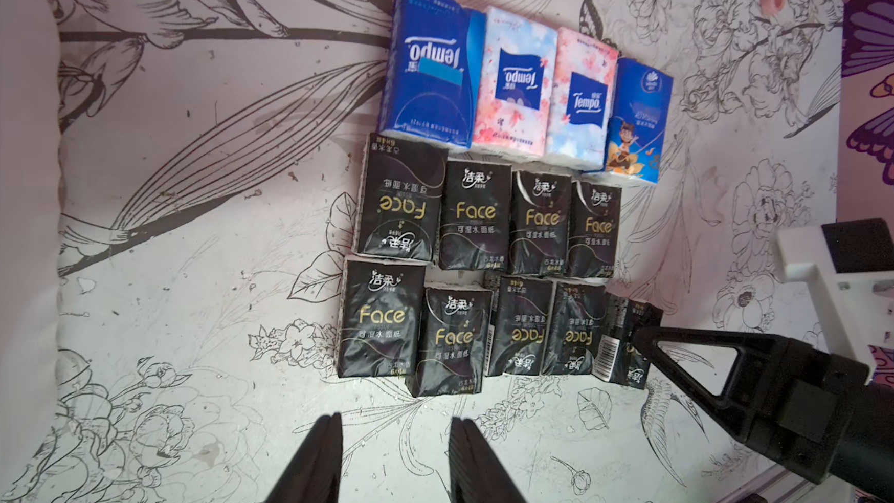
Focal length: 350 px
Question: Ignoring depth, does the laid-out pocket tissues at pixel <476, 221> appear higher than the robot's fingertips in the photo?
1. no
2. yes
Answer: 2.

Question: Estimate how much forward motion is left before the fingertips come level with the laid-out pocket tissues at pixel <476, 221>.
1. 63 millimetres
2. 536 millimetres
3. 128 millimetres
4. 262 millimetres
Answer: 3.

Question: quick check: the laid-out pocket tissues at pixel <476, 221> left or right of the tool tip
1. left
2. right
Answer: 2.

